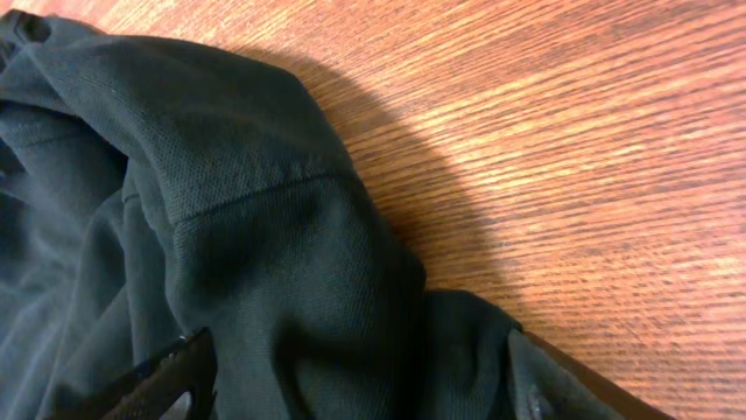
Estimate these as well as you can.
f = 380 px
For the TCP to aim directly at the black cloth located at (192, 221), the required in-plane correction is 43 mm to the left and 30 mm up.
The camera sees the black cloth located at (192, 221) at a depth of 91 mm.
